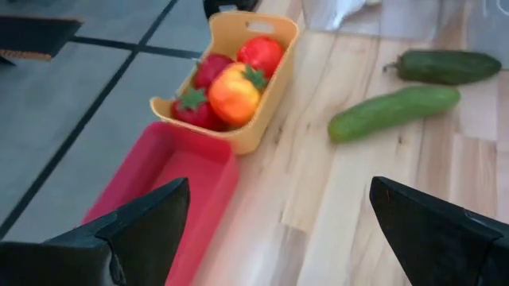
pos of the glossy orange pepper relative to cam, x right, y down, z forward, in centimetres (-2.3, -6.8, 29.9)
